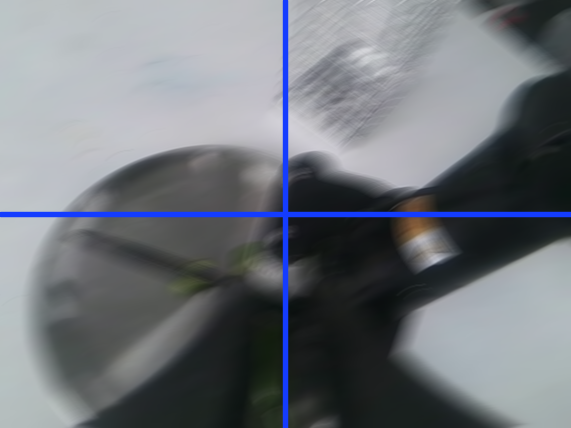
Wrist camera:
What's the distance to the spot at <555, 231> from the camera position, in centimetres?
15.9
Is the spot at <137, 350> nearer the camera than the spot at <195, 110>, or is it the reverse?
spot at <137, 350>
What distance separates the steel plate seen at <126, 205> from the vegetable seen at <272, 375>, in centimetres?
19.2
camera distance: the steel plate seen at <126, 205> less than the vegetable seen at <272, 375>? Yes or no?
No.
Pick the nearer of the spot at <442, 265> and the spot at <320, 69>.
spot at <442, 265>
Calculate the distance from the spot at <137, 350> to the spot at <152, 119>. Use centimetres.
24.0
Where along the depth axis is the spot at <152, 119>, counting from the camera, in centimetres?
46.3
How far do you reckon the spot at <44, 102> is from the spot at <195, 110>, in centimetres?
14.9
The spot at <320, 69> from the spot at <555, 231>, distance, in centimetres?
43.4
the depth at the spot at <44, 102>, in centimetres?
44.8
